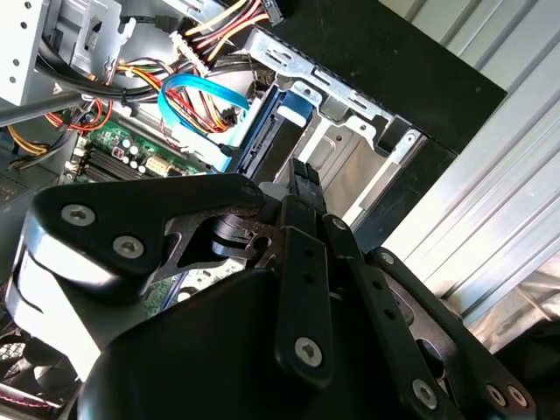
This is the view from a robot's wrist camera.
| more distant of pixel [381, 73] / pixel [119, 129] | Pixel [119, 129] |
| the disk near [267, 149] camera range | 0.203 metres |
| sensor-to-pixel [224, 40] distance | 0.161 metres |
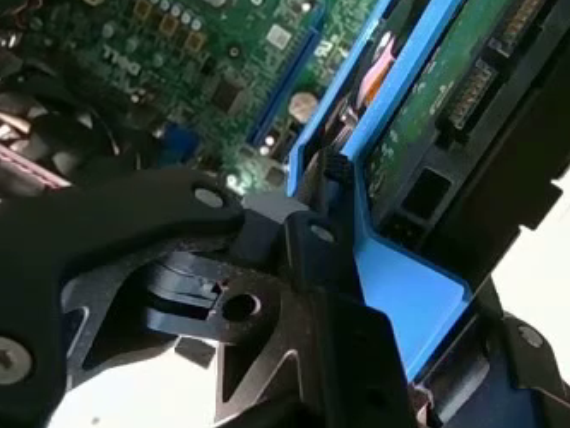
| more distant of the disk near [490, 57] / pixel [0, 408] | The disk near [490, 57] |
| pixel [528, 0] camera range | 0.120 metres |
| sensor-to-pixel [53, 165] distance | 0.365 metres |
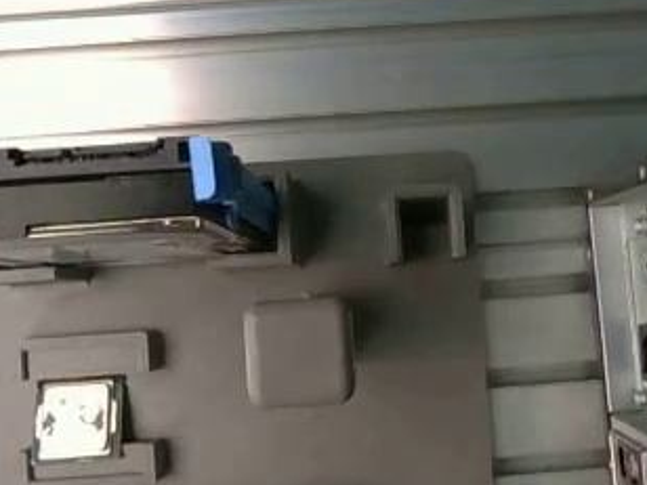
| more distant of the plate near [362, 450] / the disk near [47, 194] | The plate |
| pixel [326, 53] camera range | 0.379 metres |
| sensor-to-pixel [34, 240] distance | 0.235 metres |
